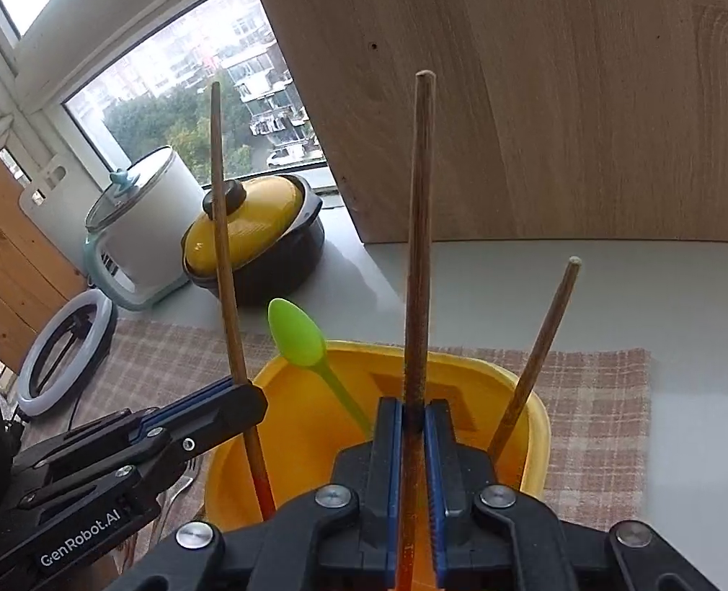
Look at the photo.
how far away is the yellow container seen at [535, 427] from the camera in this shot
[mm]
Estimated at 151 mm.

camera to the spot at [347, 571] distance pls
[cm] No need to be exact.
It's 7 cm away.

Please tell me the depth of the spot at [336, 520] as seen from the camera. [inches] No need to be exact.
About 3 in from the camera.

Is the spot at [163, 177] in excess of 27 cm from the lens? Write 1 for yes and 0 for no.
1

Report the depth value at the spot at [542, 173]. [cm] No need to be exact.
About 35 cm from the camera.

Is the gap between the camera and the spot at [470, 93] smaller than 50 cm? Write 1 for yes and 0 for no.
1

